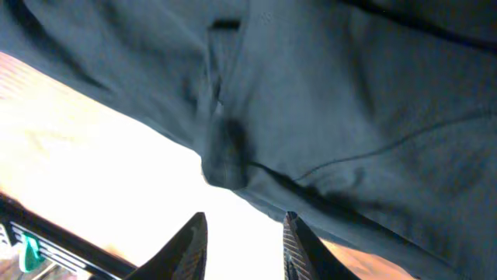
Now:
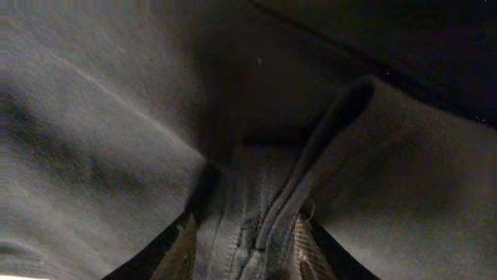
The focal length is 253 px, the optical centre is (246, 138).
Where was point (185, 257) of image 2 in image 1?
on the gripper
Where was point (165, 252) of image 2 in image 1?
on the gripper
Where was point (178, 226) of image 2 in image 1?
on the gripper
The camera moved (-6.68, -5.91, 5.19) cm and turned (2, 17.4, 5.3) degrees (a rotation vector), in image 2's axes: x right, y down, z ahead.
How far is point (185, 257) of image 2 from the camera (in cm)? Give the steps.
Match in image 1: it moves with the camera, so can't triangulate
Estimated depth ≈ 8.0 cm
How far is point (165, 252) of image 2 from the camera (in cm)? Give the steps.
Match in image 1: it moves with the camera, so can't triangulate
Estimated depth ≈ 6.3 cm
